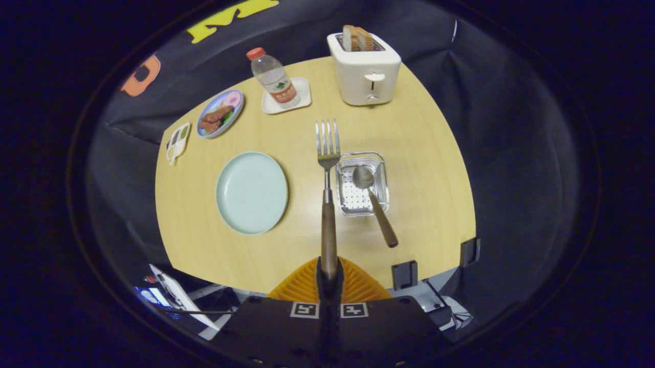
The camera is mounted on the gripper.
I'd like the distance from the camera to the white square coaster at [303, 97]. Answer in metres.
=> It's roughly 0.379 metres from the lens.
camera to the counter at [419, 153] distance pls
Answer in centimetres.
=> The camera is 33.1 centimetres from the counter at [419, 153].
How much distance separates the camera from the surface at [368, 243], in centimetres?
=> Approximately 30.6 centimetres.
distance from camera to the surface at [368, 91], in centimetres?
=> Somewhere near 28.1 centimetres.
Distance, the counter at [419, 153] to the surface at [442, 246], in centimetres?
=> Close to 25.0 centimetres.
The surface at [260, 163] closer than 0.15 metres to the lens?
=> Nope
